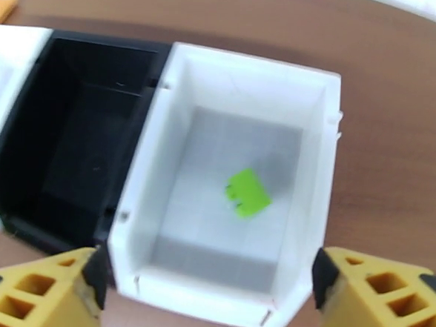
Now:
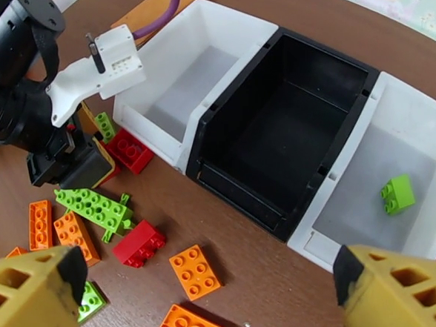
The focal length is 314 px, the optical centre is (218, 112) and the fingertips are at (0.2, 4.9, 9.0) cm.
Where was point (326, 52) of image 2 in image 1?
[105, 43]
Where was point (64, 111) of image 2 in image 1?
out of view
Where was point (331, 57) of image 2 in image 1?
[113, 47]
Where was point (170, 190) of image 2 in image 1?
[7, 246]
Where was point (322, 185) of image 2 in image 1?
[112, 231]
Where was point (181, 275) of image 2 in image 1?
out of view
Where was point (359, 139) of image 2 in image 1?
[153, 152]
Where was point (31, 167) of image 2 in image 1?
out of view
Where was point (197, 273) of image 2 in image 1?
out of view
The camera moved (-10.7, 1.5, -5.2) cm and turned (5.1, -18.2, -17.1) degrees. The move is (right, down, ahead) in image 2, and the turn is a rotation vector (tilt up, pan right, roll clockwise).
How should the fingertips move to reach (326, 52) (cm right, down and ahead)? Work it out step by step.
Match in image 1: (105, 43)
Lens distortion: too large to triangulate
Depth ≈ 29.8 cm
Right of the camera ≈ 11.0 cm
Down from the camera ≈ -6.1 cm
Offset = (right, down, depth) - fingertips = (11.0, -6.1, 29.8) - (0.2, 4.9, 9.0) = (10.8, -11.0, 20.8) cm
Between the fingers? no
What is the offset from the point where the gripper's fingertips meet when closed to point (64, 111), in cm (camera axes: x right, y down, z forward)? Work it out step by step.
Match in image 1: out of view, so can't triangulate
Depth ≈ 23.8 cm
Right of the camera ≈ -12.8 cm
Down from the camera ≈ -0.1 cm
Offset = (right, down, depth) - fingertips = (-12.8, -0.1, 23.8) - (0.2, 4.9, 9.0) = (-13.0, -5.0, 14.8) cm
Between the fingers? no
